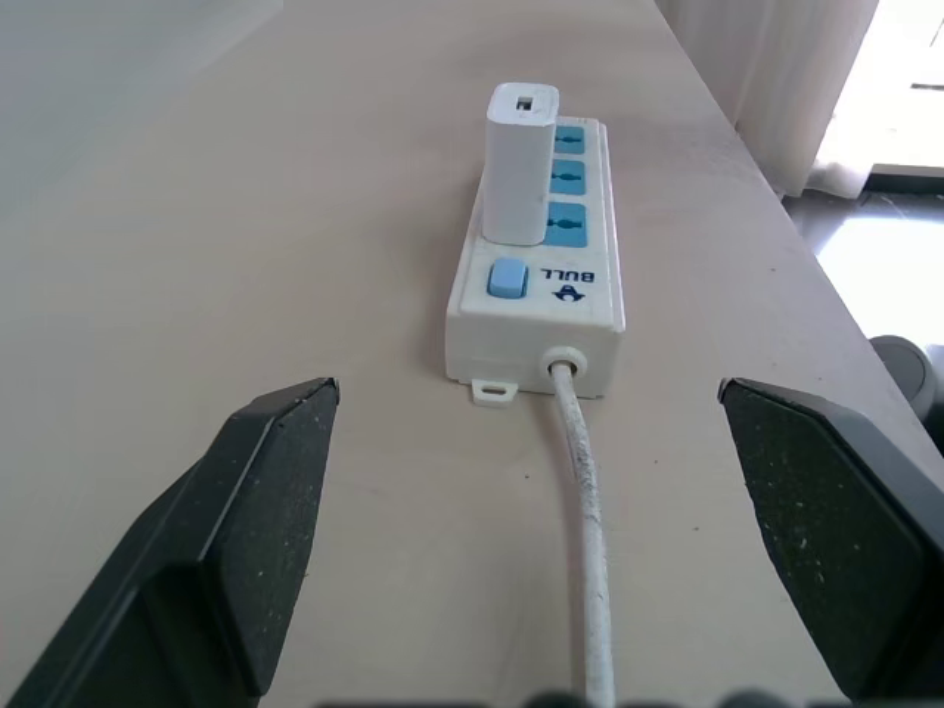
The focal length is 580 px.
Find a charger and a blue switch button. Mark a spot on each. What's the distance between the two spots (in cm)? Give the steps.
Charger: at (521, 162), depth: about 18.4 cm
Blue switch button: at (506, 278), depth: about 18.8 cm
Gap in the image plane: about 3.7 cm
Depth gap = 18.8 - 18.4 = 0.4 cm
Distance = sqrt(gap in the image plane^2 + depth gap^2) = sqrt(3.7^2 + 0.4^2) = 3.7 cm
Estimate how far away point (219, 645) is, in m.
0.063
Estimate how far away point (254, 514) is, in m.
0.066
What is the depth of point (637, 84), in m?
0.436
